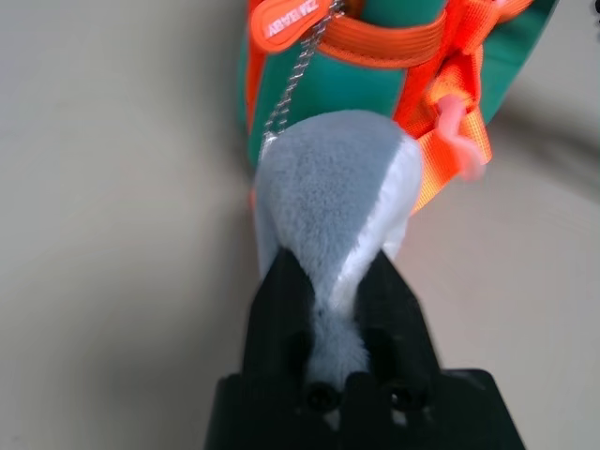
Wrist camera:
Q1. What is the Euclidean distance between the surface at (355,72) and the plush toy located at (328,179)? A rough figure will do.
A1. 2 inches

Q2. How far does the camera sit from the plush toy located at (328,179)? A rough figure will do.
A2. 4 inches

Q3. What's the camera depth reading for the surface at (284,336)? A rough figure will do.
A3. 3 inches

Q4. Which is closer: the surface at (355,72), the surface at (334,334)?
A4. The surface at (334,334)

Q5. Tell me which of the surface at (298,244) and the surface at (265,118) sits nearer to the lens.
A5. The surface at (298,244)

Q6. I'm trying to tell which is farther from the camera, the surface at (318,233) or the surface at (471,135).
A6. The surface at (471,135)

